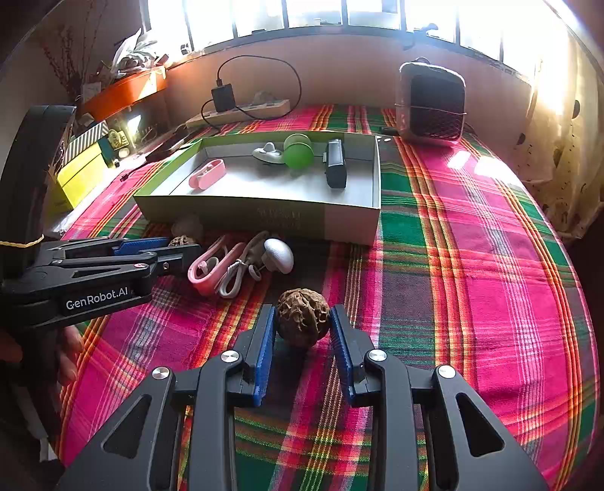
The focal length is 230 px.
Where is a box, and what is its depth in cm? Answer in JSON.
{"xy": [351, 223], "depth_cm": 15.8}
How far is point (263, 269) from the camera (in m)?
0.166
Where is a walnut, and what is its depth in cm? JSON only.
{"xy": [302, 322], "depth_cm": 10.6}
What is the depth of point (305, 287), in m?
0.153
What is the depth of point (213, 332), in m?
0.135
